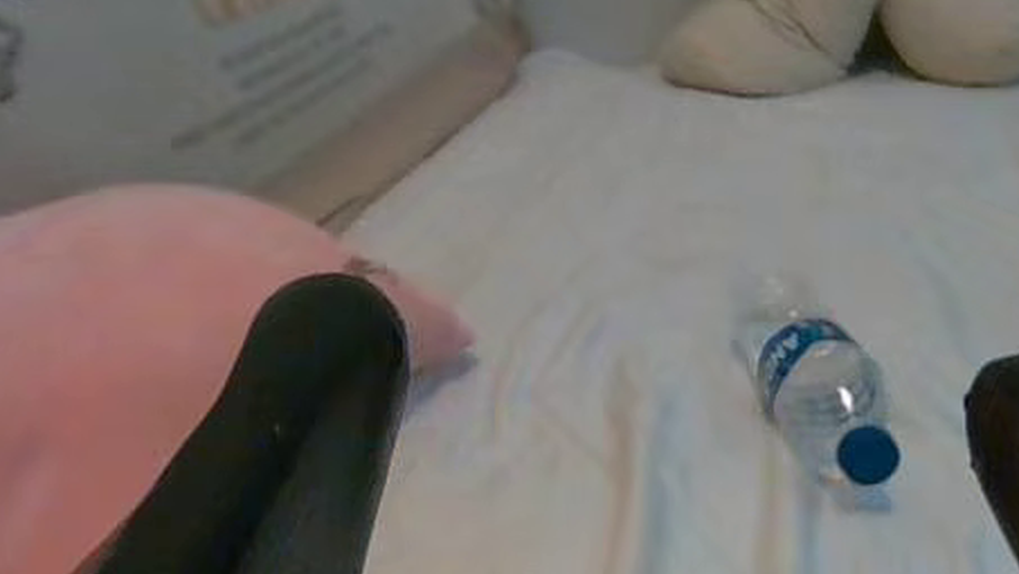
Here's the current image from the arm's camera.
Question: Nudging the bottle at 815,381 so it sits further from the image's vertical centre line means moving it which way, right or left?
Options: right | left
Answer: right

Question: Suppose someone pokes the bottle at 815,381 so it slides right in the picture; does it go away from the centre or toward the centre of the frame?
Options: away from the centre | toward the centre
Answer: away from the centre

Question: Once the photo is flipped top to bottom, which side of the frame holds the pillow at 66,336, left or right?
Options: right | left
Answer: left

